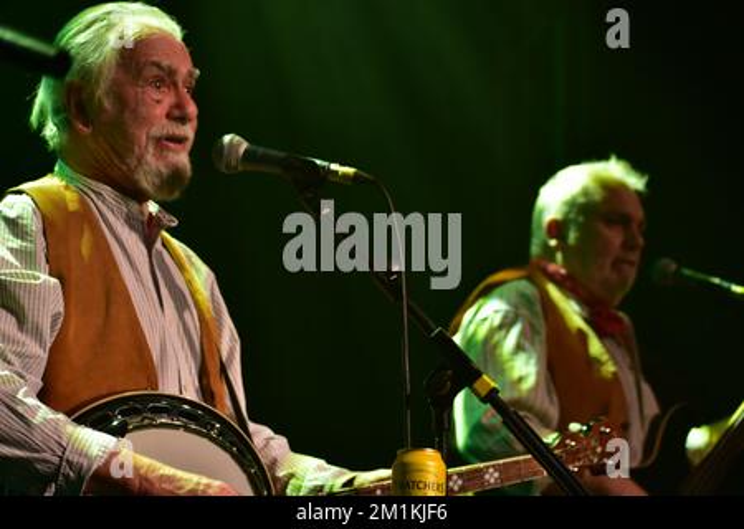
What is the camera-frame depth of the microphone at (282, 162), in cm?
291.4
